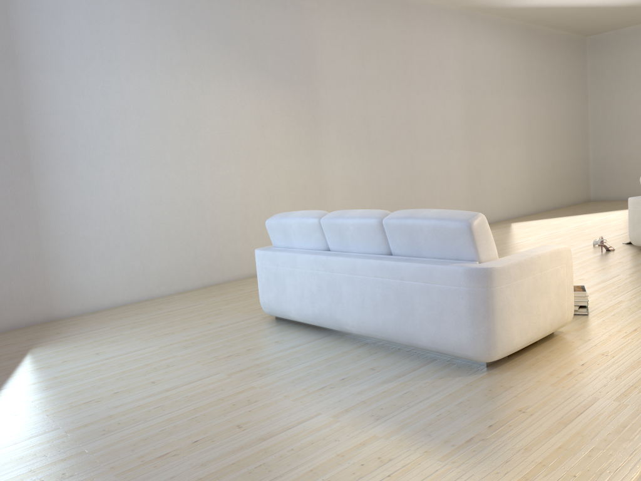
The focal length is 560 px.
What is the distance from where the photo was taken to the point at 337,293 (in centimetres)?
368

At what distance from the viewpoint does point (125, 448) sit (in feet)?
7.95

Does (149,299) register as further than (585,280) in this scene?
Yes

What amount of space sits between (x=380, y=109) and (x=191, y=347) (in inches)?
199

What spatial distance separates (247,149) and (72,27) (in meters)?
2.13

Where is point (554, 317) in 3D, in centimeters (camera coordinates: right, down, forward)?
(138, 45, 326)

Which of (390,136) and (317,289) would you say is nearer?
(317,289)

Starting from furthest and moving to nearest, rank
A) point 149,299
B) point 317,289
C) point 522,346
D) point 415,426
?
point 149,299, point 317,289, point 522,346, point 415,426

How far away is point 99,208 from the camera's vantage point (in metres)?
5.28

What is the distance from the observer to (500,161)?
995cm

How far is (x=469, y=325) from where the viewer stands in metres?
2.94

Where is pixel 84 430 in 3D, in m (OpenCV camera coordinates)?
(-1.13, 0.91, 2.65)

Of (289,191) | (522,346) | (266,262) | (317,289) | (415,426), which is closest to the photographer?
(415,426)

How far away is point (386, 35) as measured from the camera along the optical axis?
7852 mm

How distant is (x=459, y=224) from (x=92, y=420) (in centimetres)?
213

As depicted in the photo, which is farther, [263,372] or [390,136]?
[390,136]

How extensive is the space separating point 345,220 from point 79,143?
2932mm

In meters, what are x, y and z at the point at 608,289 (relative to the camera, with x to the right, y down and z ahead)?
(2.33, 0.39, 4.49)

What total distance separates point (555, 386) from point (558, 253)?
89 centimetres

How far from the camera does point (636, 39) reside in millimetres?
11399

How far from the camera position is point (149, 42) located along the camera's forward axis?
5549 millimetres

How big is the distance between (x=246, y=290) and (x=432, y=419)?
136 inches

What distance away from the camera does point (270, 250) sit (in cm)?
421
